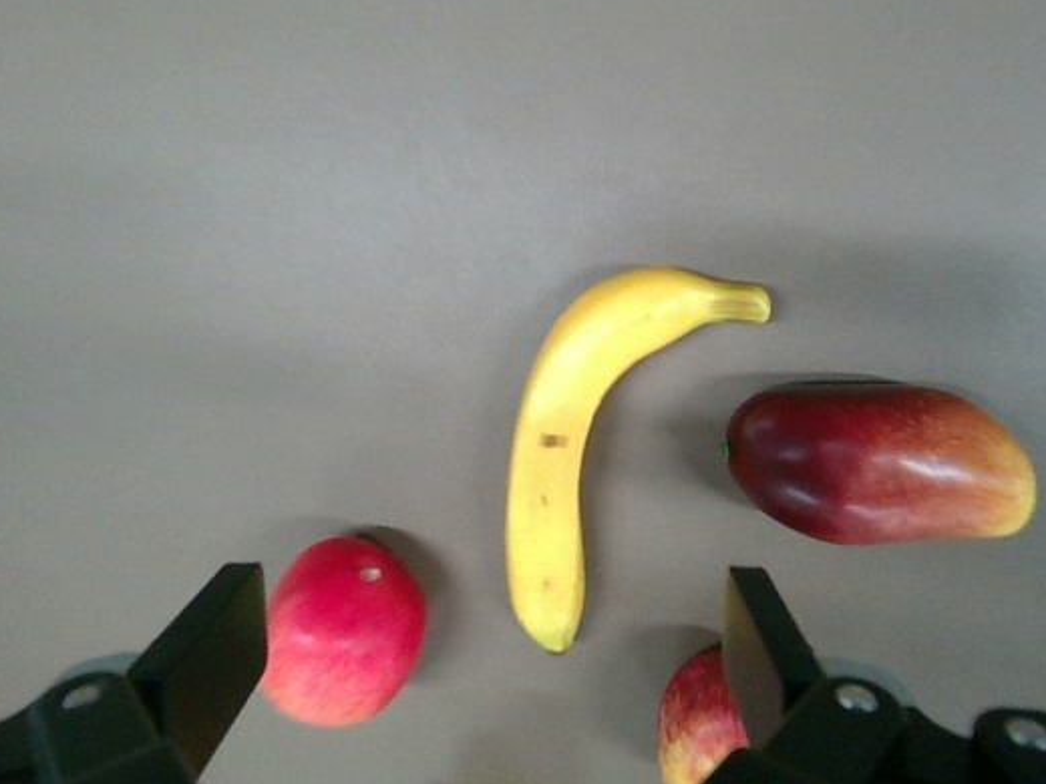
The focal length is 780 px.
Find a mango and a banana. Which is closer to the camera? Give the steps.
Mango: pixel (880, 465), depth ≈ 29.7 cm
Banana: pixel (568, 445), depth ≈ 33.5 cm
Comparison: 29.7 < 33.5
Closer to the camera: mango
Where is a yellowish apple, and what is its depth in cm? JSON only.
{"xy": [696, 716], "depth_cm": 31.8}
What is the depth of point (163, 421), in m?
0.400
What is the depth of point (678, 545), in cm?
36.6
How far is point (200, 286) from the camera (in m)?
0.390
